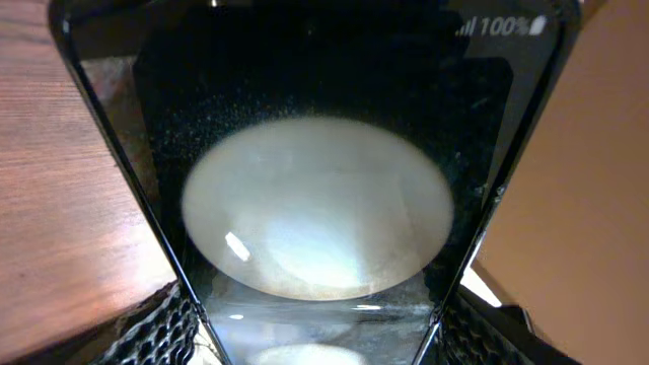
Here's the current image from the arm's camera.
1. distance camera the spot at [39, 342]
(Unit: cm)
30.8
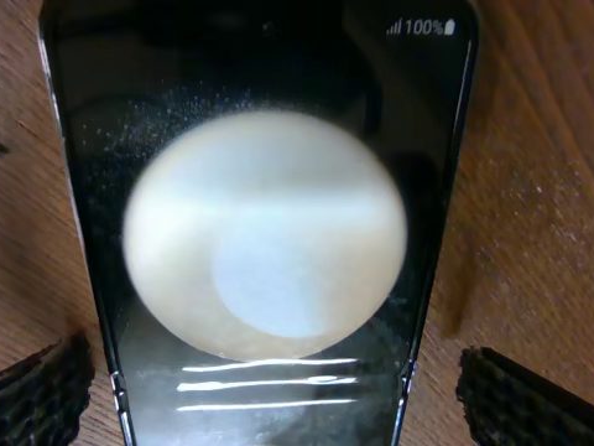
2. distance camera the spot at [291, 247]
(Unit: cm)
8.3
